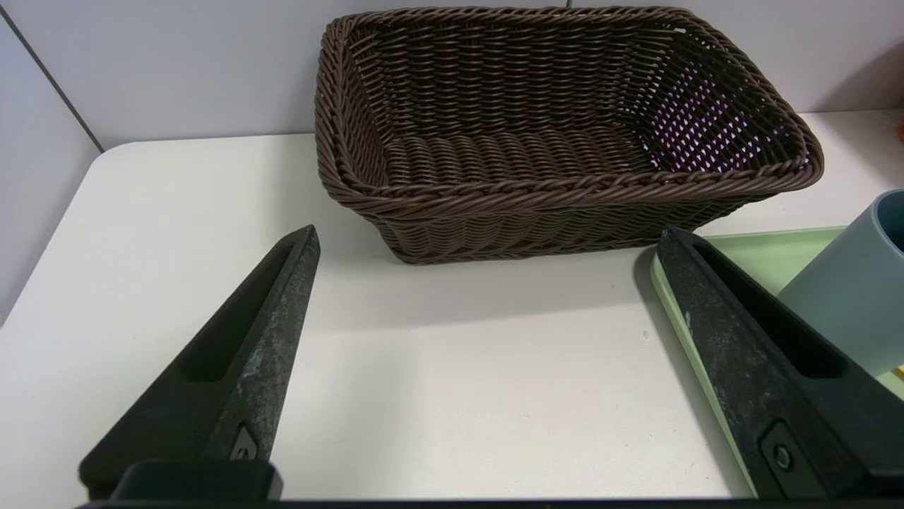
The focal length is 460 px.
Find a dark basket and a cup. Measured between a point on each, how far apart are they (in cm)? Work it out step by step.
Dark basket: pixel (566, 191), depth ≈ 23.4 cm
Cup: pixel (854, 297), depth ≈ 23.4 cm
Difference across the image ≈ 16.0 cm
Depth difference = 23.4 - 23.4 = 0.0 cm
Distance = √(difference across the image² + depth difference²) = √(16.0² + 0.0²) = 16.0 cm
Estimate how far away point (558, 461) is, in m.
0.247
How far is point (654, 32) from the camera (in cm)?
35.9
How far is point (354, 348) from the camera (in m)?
0.284
